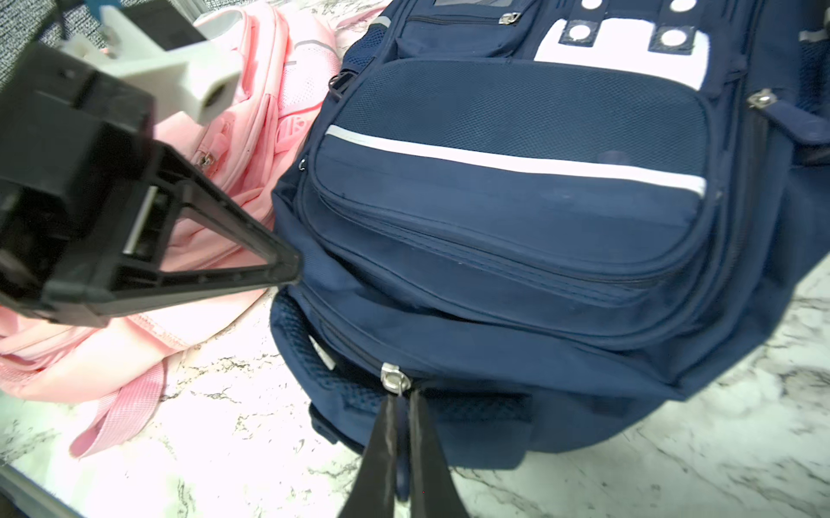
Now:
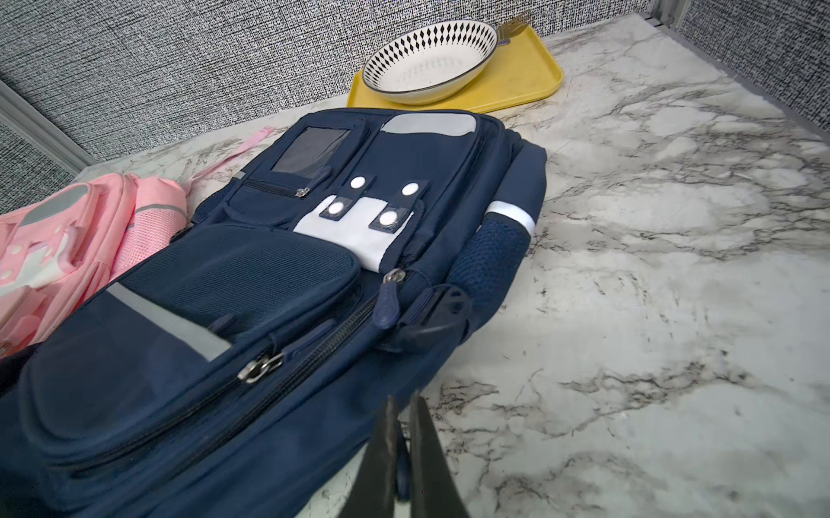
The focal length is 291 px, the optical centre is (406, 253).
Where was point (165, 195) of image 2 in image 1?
[320, 33]
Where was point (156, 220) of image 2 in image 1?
[318, 57]
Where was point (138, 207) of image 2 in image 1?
[295, 42]
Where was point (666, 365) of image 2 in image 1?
out of view
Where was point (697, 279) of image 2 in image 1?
out of view
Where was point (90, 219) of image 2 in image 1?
[248, 50]
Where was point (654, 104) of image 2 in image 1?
out of view
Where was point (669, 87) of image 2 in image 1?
out of view
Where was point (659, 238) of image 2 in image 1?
out of view
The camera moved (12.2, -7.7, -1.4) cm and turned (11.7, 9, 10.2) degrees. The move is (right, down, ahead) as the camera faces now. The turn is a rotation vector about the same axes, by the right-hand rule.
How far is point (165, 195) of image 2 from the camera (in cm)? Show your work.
Same point in image 1: (320, 33)
Lens distortion: small, but non-square pixels can throw off triangulation
Estimated depth ≈ 39.1 cm
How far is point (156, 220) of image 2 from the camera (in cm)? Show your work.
Same point in image 1: (318, 57)
Lens distortion: small, but non-square pixels can throw off triangulation
Estimated depth ≈ 35.8 cm
